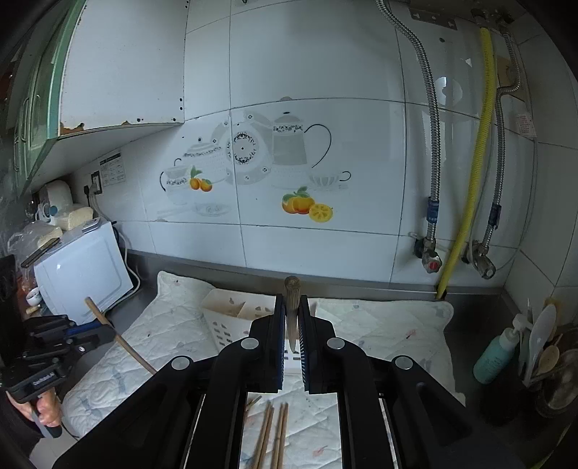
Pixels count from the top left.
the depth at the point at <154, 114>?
It's roughly 32.1 cm from the lens.
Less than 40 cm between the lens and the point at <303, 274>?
No
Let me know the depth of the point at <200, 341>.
44.7 cm.
